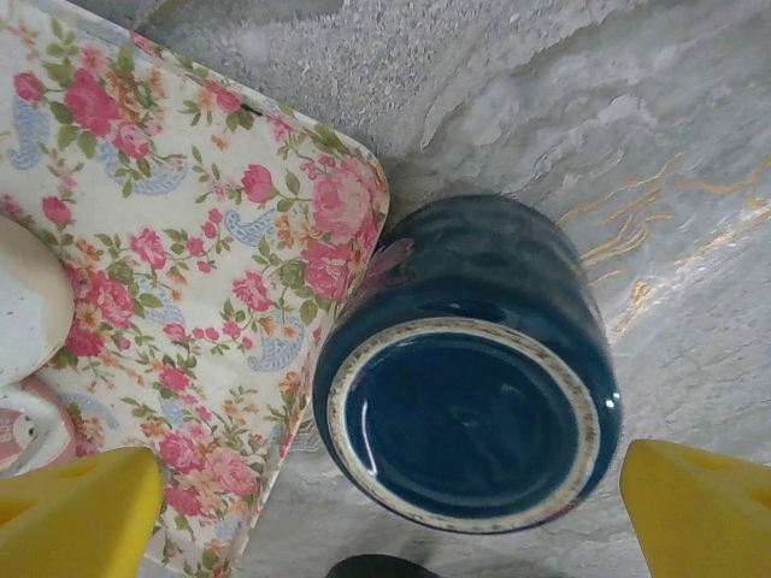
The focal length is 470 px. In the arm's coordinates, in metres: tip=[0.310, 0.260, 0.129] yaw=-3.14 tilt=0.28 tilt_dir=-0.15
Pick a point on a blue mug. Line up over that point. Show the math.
Blue mug: pixel (466, 402)
Going straight down, the gripper lands at: (422, 385)
Gap right in the image: about 0.011 m
Gap up in the image: about -0.005 m
Image right, in the arm's axes = (cos(yaw), sin(yaw)) = (cos(-3.14), sin(-3.14)) = (-1.000, -0.002)
Image up, in the arm's axes = (-sin(yaw), cos(yaw)) = (0.002, -1.000)
Move = gap right * image right + gap up * image up = 0.011 * (-1.000, -0.002) + (-0.005) * (0.002, -1.000) = (-0.011, 0.005) m
New position = tip + move = (0.310, 0.260) + (-0.011, 0.005) = (0.299, 0.265) m
Length of the move = sqrt((-0.011)^2 + 0.005^2) = 0.012 m
Lined up before moving (within 0.02 m)? 0.012 < 0.02, so yes
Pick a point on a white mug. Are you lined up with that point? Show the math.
White mug: pixel (36, 289)
Going straight down, the gripper lands at: (422, 385)
Gap right in the image: about -0.189 m
Gap up in the image: about -0.011 m (measured parallel to the ground, though from here the point appears above the landing spot)
Image right, in the arm's axes = (cos(yaw), sin(yaw)) = (cos(-3.14), sin(-3.14)) = (-1.000, -0.002)
Image up, in the arm's axes = (-sin(yaw), cos(yaw)) = (0.002, -1.000)
Move = gap right * image right + gap up * image up = -0.189 * (-1.000, -0.002) + (-0.011) * (0.002, -1.000) = (0.189, 0.011) m
New position = tip + move = (0.310, 0.260) + (0.189, 0.011) = (0.499, 0.271) m
Length of the move = sqrt(0.189^2 + 0.011^2) = 0.189 m
Lined up (within 0.02 m)? 0.189 >= 0.02, so no
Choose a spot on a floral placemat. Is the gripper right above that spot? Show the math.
Floral placemat: pixel (210, 217)
Going straight down, the gripper lands at: (422, 385)
Gap right in the image: about -0.110 m
Gap up in the image: about 0.019 m
Image right, in the arm's axes = (cos(yaw), sin(yaw)) = (cos(-3.14), sin(-3.14)) = (-1.000, -0.002)
Image up, in the arm's axes = (-sin(yaw), cos(yaw)) = (0.002, -1.000)
Move = gap right * image right + gap up * image up = -0.110 * (-1.000, -0.002) + 0.019 * (0.002, -1.000) = (0.110, -0.019) m
New position = tip + move = (0.310, 0.260) + (0.110, -0.019) = (0.420, 0.241) m
Length of the move = sqrt(0.110^2 + (-0.019)^2) = 0.112 m
Lined up (within 0.02 m)? 0.112 >= 0.02, so no
